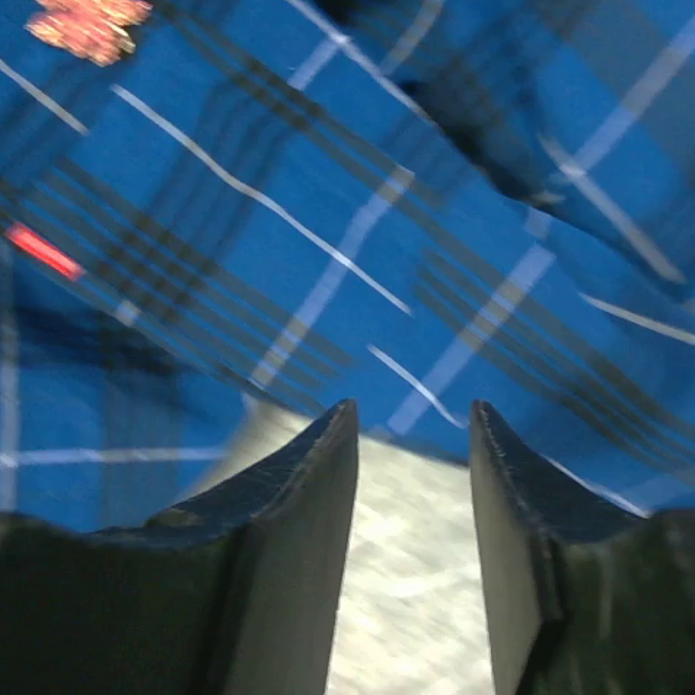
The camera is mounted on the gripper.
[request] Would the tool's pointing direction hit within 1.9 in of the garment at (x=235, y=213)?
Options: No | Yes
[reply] No
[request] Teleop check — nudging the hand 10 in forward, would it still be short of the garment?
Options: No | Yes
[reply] No
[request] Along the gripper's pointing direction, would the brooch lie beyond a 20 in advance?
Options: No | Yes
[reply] No
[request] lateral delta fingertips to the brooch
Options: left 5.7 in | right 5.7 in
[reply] left 5.7 in
